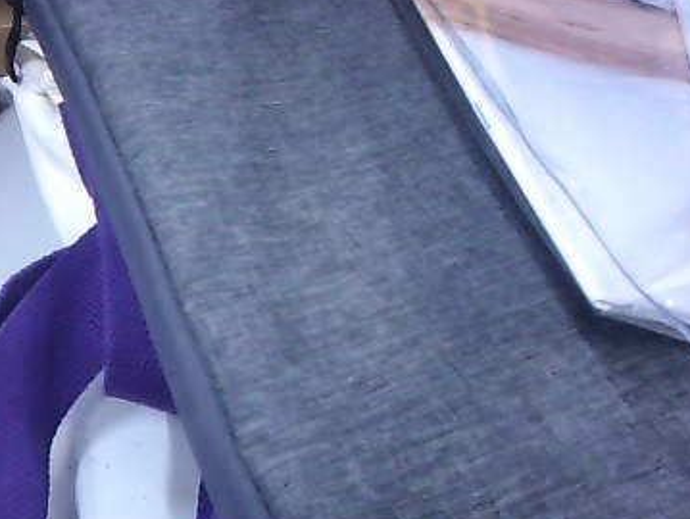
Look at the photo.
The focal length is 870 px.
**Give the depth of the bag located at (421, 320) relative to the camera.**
It's 18.4 cm away.

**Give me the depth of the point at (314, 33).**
I'd estimate 27.2 cm.

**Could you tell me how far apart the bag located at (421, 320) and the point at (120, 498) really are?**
Estimated: 11.5 cm.

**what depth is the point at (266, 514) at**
Maybe 15.0 cm.

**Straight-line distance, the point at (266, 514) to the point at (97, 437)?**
It comes to 12.9 cm.

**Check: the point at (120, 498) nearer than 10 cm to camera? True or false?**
False.

